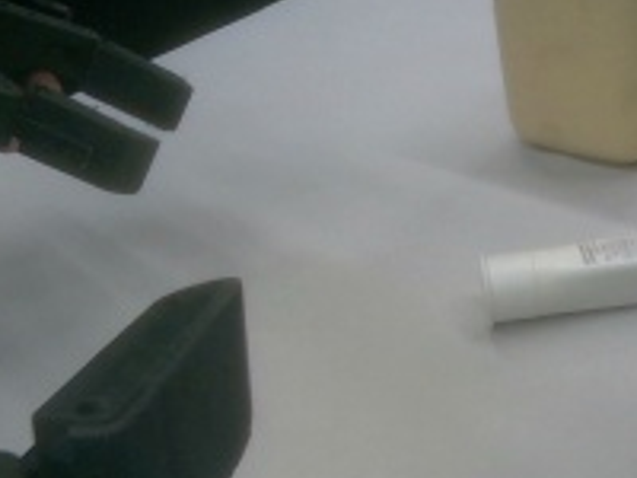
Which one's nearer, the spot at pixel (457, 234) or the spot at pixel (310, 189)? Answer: spot at pixel (457, 234)
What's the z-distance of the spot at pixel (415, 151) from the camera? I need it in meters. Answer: 0.368
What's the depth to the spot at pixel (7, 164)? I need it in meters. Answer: 0.482
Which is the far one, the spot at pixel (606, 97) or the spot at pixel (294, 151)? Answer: spot at pixel (294, 151)
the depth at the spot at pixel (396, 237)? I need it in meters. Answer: 0.309
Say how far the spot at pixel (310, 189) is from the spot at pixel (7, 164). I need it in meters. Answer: 0.227
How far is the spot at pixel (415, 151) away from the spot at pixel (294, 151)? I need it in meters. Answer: 0.073
